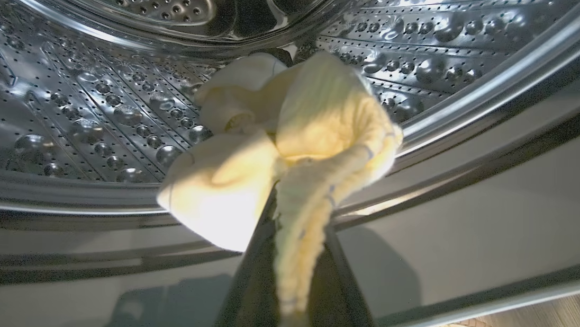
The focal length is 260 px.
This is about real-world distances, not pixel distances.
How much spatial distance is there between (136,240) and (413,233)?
0.486 feet

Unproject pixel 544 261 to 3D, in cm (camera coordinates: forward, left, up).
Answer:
(9.4, -9.6, -3.7)

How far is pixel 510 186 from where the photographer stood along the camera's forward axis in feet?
0.35

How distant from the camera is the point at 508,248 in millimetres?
103

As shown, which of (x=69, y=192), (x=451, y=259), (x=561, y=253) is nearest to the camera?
(x=561, y=253)

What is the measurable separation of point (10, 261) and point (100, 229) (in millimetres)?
38

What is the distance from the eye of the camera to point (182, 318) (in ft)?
0.44

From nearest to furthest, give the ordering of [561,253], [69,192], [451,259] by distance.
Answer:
[561,253], [451,259], [69,192]

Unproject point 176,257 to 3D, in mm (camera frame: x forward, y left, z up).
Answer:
(147, 62, -52)

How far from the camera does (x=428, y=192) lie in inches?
5.06

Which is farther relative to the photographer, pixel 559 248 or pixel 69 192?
pixel 69 192

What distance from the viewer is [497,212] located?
108mm

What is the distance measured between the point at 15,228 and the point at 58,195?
0.03 metres

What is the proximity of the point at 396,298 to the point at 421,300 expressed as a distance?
0.036 feet

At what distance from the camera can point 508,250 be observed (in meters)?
0.10

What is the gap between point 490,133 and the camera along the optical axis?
0.12m

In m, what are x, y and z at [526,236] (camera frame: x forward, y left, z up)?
(0.099, -0.094, -0.029)

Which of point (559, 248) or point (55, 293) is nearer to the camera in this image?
point (559, 248)

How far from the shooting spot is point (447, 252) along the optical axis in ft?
0.38

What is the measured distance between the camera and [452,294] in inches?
4.35

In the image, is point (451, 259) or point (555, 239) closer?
point (555, 239)

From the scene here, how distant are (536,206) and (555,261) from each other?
20mm

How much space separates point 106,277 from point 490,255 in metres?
0.18
